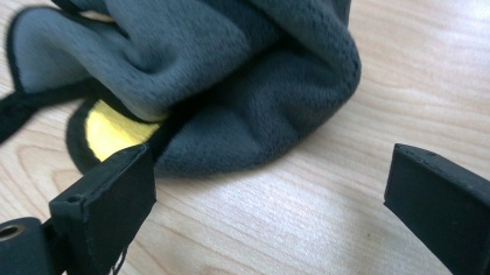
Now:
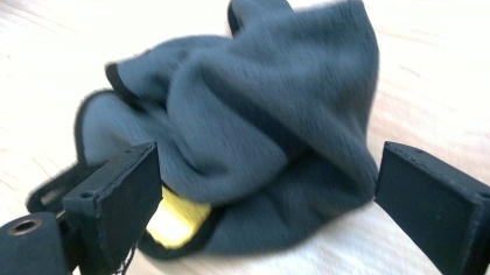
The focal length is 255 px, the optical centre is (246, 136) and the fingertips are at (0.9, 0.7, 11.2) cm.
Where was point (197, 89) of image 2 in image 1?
out of view
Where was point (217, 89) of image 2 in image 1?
out of view
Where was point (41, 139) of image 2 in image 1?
out of view
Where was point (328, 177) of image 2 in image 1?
[302, 72]
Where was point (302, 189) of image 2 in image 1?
[272, 91]
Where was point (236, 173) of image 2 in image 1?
[186, 58]
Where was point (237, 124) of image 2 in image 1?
[186, 0]
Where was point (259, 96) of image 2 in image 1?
out of view
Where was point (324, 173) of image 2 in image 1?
[298, 66]
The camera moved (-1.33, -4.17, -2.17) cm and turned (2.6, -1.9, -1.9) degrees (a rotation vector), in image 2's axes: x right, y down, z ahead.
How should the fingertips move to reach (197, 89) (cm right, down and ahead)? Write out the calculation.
Match in image 1: out of view, so can't triangulate
Depth ≈ 12.4 cm
Right of the camera = (x − centre x) × depth ÷ focal length = (197 − 246) × 12.4 ÷ 255 = -2.4 cm
Down from the camera = (y − centre y) × depth ÷ focal length = (89 − 136) × 12.4 ÷ 255 = -2.3 cm
From the fingertips = (right, down, depth) − fingertips = (-2.4, -2.3, 12.4) − (0.9, 0.7, 11.2) = (-3.3, -3.0, 1.2) cm
Would the fingertips close on that exact spot? no
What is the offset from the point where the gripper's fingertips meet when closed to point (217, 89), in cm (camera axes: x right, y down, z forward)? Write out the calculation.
Match in image 1: out of view, so can't triangulate
Depth ≈ 11.2 cm
Right of the camera = (x − centre x) × depth ÷ focal length = (217 − 246) × 11.2 ÷ 255 = -1.3 cm
Down from the camera = (y − centre y) × depth ÷ focal length = (89 − 136) × 11.2 ÷ 255 = -2.1 cm
From the fingertips = (right, down, depth) − fingertips = (-1.3, -2.1, 11.2) − (0.9, 0.7, 11.2) = (-2.2, -2.8, 0.0) cm
Would the fingertips close on that exact spot? no
